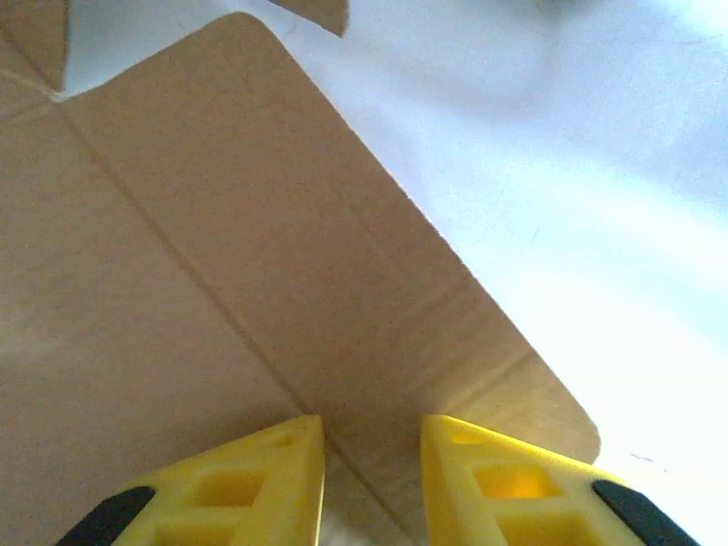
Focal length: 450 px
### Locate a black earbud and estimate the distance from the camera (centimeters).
The camera can't see the black earbud from here.

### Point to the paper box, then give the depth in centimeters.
(206, 262), 10.0 centimeters

